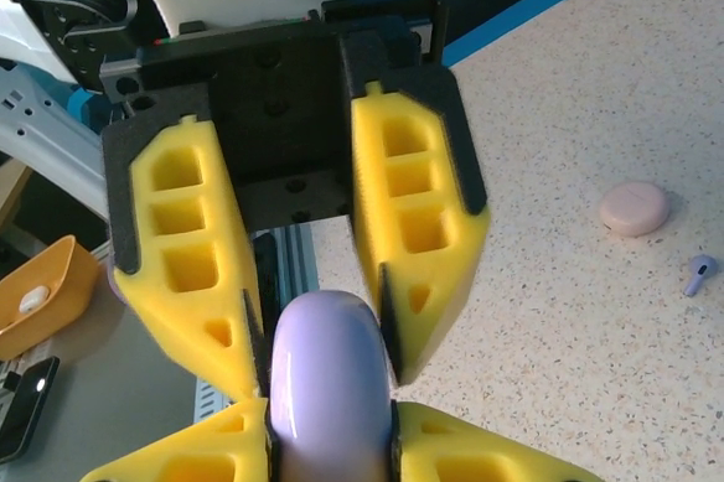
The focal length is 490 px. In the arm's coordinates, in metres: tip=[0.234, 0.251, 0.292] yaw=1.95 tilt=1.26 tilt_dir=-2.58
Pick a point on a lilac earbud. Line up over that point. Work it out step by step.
Lilac earbud: pixel (703, 265)
Where the gripper would land: (336, 429)
Gap right in the picture ≈ 0.146 m
Gap up in the picture ≈ 0.184 m
Picture right, in the arm's axes = (cos(yaw), sin(yaw)) = (cos(1.95), sin(1.95)) = (-0.370, 0.929)
Picture up, in the arm's axes = (-sin(yaw), cos(yaw)) = (-0.929, -0.370)
Move = gap right * picture right + gap up * picture up = 0.146 * (-0.370, 0.929) + 0.184 * (-0.929, -0.370) = (-0.225, 0.068) m
Goal = tip + move = (0.234, 0.251) + (-0.225, 0.068) = (0.009, 0.319) m
Length of the move = sqrt((-0.225)^2 + 0.068^2) = 0.235 m
Already lined up (within 0.02 m)? 0.235 >= 0.02, so no
